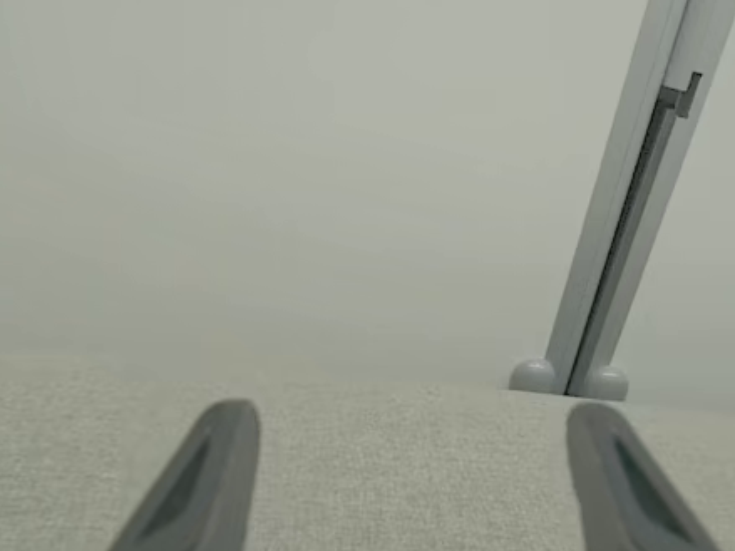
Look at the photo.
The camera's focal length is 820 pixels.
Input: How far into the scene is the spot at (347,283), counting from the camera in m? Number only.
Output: 0.690
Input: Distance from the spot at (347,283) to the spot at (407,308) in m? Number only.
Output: 0.056
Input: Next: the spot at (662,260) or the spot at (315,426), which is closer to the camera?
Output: spot at (315,426)
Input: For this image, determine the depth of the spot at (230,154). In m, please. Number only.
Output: 0.648
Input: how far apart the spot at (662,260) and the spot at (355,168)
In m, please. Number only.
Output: 0.272
